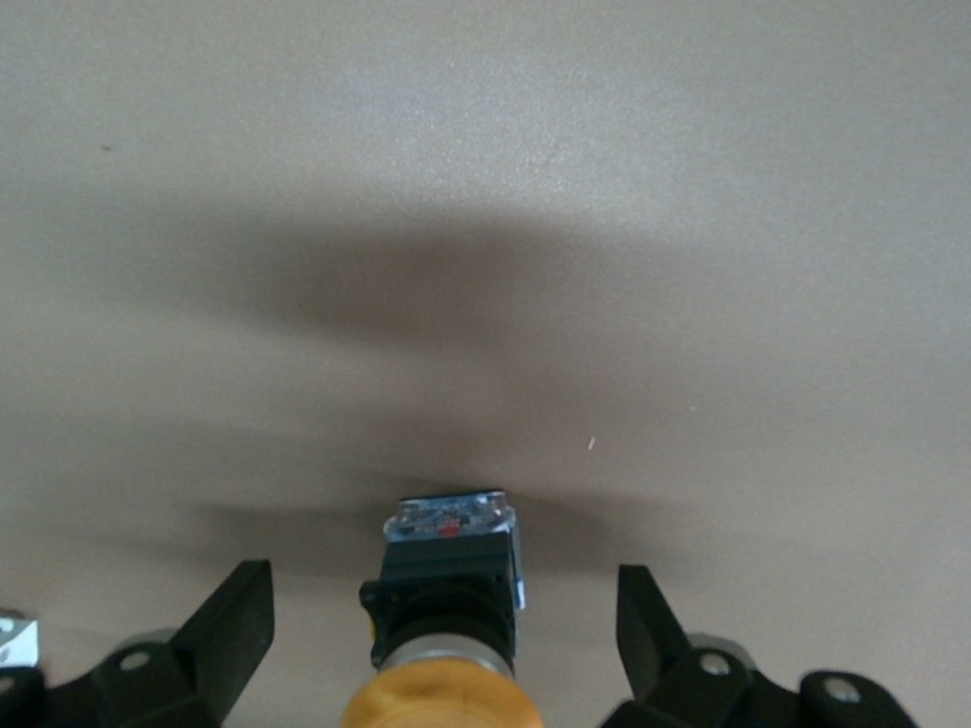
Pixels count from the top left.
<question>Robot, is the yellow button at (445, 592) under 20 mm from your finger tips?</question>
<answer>No</answer>
